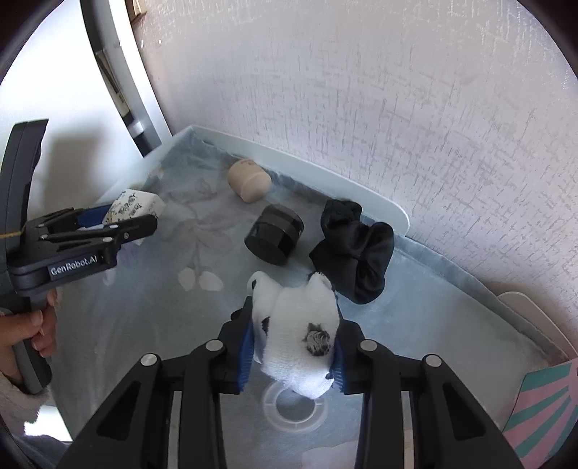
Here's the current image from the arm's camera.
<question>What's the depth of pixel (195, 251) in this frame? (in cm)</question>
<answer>18.1</answer>
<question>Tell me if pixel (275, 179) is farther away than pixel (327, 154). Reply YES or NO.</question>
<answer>YES</answer>
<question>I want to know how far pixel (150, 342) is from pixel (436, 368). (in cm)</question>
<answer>18.7</answer>
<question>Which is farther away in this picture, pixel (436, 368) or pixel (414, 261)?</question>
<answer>pixel (414, 261)</answer>
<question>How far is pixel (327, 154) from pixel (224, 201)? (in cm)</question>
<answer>10.9</answer>
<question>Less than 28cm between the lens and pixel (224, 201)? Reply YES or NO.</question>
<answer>YES</answer>
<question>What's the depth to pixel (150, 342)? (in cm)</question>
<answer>13.9</answer>
